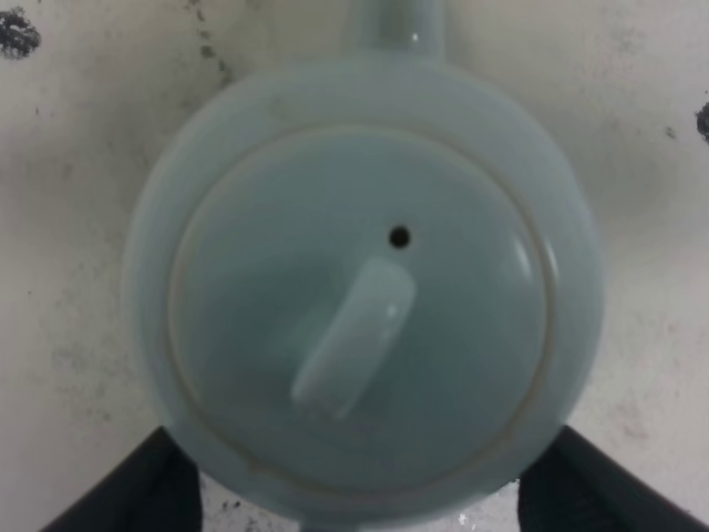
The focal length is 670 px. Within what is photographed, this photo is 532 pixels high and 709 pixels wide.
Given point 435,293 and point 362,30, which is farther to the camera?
point 362,30

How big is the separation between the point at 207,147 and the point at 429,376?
0.040 meters

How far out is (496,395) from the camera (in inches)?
3.32

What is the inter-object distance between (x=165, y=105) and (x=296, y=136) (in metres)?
0.081

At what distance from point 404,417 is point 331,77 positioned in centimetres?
4.4

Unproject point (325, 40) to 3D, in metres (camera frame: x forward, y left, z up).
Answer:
(0.150, 0.008, 0.051)

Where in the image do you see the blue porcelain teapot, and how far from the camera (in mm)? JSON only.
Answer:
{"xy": [366, 300], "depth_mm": 81}

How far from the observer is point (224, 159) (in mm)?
85

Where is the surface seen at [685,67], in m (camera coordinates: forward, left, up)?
(0.149, -0.071, 0.045)

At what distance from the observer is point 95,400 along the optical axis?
0.164 meters

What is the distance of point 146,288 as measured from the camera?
0.283 feet

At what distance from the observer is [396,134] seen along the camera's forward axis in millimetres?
83

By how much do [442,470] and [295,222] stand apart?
0.120 ft

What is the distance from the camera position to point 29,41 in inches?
5.98

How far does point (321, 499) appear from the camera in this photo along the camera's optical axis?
88 mm

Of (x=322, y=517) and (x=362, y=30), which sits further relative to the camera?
(x=362, y=30)

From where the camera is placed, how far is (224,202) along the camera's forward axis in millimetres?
83
